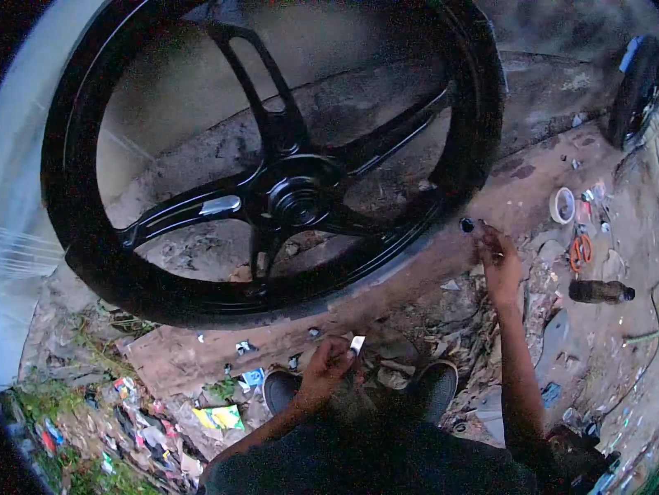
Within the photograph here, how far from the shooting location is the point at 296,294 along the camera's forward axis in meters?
0.411

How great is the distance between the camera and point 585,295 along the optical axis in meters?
0.448

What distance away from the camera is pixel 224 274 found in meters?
0.530

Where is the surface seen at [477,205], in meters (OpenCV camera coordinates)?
(0.307, -0.090, 0.459)

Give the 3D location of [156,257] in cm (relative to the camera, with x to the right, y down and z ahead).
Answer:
(-33.1, 1.7, 39.7)

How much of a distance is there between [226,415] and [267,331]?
1.077 feet

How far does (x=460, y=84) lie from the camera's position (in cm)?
26.3

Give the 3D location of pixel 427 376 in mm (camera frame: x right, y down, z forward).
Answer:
(221, 301, 498)

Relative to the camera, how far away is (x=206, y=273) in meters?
0.504

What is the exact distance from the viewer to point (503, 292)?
36.0cm

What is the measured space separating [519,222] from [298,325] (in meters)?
0.547

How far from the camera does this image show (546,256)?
1.574 feet

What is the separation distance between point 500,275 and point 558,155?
416mm

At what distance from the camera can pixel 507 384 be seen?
0.302 meters

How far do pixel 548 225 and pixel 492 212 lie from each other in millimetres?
212

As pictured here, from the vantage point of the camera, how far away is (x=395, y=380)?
0.506 meters

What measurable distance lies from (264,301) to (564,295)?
757 mm
